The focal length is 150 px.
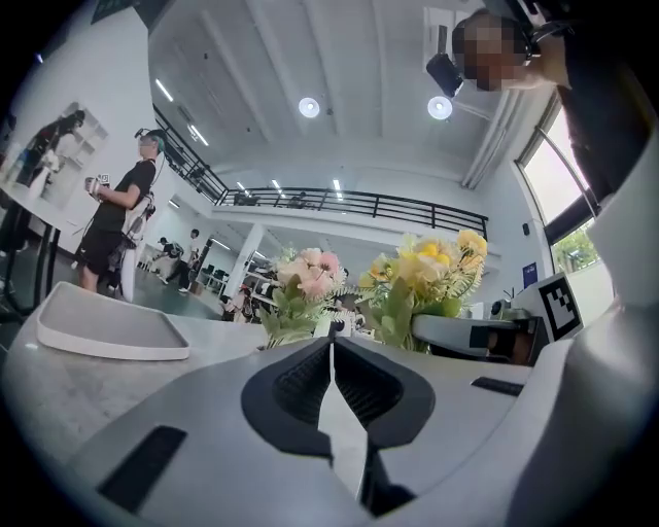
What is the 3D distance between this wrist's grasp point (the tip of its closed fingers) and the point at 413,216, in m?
3.341

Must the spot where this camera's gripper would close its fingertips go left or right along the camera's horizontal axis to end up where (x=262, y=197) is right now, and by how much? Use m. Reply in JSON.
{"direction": "left", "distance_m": 1.980}

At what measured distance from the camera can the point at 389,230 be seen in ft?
8.245

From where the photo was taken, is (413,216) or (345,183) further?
(345,183)

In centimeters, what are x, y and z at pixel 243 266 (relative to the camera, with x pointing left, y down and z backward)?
(185.9, 8.8, -306.5)

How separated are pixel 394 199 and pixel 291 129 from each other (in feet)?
13.642

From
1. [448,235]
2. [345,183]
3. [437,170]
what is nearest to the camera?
[448,235]

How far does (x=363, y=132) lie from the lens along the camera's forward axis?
3685mm

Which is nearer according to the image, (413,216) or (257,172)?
(413,216)

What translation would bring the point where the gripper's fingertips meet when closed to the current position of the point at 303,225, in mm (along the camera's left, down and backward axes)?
(540, -752, -2826)

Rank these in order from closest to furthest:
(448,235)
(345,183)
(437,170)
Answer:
1. (448,235)
2. (437,170)
3. (345,183)

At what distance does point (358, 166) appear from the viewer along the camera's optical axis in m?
3.673

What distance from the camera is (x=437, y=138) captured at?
2985mm

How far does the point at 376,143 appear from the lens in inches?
147.20

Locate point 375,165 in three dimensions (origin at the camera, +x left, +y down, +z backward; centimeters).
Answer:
(-115.3, -251.7, -358.1)

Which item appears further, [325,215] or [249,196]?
[249,196]

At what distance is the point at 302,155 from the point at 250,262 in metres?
3.563

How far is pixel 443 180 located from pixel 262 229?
4.556 m

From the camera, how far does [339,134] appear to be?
392.4 centimetres

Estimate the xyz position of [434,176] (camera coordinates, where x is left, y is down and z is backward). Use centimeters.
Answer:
(-258.2, -214.5, -319.3)

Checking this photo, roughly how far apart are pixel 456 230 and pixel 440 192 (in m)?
1.100

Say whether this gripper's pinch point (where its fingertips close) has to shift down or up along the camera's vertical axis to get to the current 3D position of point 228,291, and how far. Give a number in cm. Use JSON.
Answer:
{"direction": "down", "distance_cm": 59.4}

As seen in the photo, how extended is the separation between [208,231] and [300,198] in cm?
362.2

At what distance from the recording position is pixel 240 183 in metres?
5.854

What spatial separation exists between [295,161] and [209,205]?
2879mm

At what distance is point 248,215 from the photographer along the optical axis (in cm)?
337.7

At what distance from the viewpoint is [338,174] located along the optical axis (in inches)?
183.88
